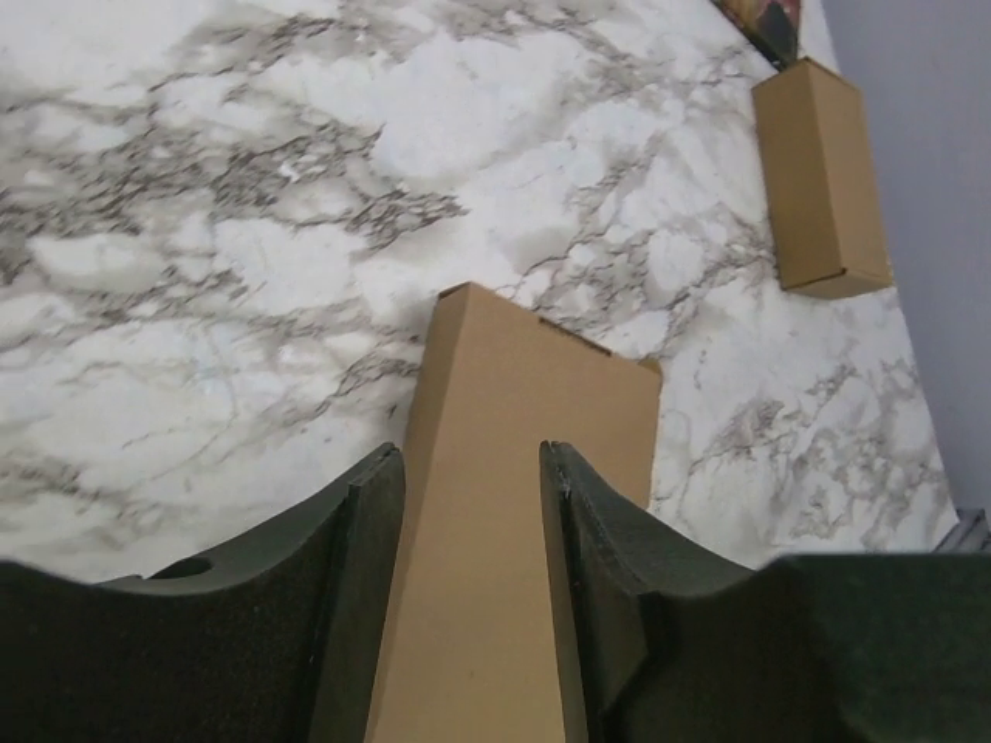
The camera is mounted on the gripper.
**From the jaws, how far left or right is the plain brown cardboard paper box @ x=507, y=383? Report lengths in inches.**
0.4 inches right

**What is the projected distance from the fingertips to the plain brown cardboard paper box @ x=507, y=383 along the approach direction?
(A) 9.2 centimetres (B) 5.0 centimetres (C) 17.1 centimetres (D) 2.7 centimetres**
(A)

